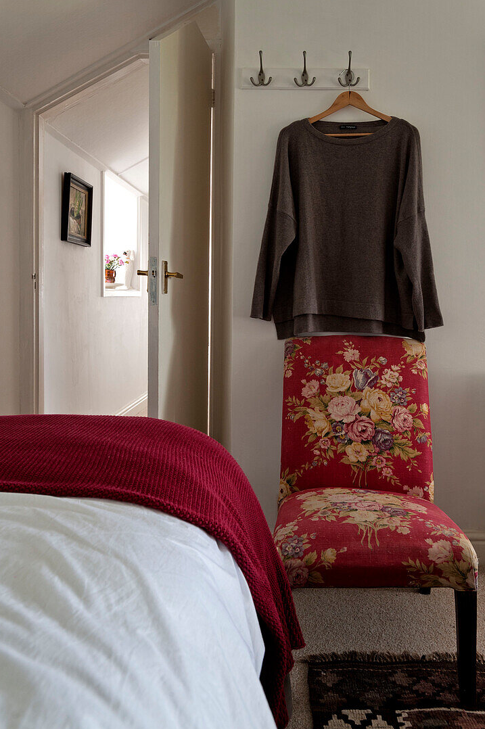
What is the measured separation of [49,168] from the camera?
10.2 ft

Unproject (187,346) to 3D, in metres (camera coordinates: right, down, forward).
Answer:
(-0.24, -0.08, 2.45)

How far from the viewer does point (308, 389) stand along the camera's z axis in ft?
6.10

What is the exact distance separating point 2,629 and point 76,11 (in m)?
2.62

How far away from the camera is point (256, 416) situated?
7.13 feet

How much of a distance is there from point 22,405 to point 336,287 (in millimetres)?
1831

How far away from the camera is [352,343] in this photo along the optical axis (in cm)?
189

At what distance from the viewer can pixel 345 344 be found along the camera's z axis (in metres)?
1.88

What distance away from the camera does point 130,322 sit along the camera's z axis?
4984mm

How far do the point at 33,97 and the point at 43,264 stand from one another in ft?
2.69

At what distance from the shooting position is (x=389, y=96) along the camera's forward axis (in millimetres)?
2051

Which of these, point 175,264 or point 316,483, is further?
point 175,264

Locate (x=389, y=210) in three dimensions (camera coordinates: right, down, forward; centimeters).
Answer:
(52, -54, 199)

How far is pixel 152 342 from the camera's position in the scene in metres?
2.09

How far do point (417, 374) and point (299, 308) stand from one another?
0.45 meters

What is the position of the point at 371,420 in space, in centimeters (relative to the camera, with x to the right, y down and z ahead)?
(42, 18, 182)

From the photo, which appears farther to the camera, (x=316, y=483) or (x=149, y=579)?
(x=316, y=483)

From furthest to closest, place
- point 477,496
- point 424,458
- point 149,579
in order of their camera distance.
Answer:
point 477,496 > point 424,458 > point 149,579

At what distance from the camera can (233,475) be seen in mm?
1163

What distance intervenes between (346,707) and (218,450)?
0.68 meters

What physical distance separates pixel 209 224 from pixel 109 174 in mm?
1926

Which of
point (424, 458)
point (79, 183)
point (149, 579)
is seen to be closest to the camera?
point (149, 579)

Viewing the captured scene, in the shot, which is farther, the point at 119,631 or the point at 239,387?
the point at 239,387
